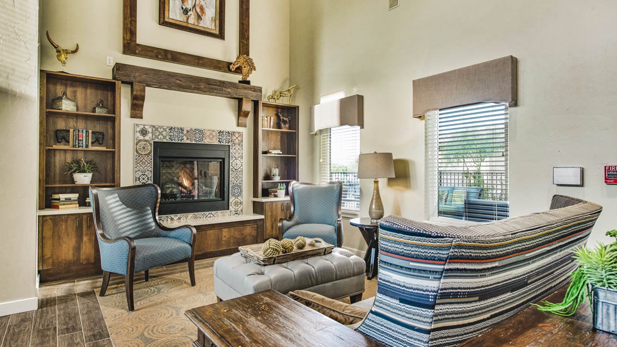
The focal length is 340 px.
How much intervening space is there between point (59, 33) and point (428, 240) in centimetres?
459

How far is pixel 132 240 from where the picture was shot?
2.82 metres

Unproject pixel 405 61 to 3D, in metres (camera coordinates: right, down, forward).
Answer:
(1.08, -1.25, 3.85)

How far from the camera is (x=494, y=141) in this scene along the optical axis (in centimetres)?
315

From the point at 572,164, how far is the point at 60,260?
185 inches

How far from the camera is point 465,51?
3.29m

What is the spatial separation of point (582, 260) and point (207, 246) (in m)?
4.03

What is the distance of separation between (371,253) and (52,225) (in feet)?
10.5

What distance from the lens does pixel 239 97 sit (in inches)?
185

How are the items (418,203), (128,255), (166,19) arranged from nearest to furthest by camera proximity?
(128,255) < (418,203) < (166,19)

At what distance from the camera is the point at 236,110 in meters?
4.94

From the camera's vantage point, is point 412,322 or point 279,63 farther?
point 279,63

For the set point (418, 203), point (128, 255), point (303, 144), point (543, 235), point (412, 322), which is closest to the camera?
point (412, 322)

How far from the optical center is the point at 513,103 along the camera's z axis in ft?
9.60

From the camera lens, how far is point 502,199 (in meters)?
3.10

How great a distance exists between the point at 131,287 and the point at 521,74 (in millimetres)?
3680

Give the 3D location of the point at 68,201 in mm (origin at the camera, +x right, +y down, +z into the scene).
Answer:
(-2532, 298, 3635)

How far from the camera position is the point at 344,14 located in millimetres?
4668

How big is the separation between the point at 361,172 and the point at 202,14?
3.13 metres

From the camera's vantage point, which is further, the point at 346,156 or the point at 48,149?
the point at 346,156

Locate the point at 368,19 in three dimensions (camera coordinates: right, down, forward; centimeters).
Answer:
(75, -193, 431)

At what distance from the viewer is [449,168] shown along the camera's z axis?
3.51 m

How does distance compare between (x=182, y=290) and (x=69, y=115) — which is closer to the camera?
(x=182, y=290)
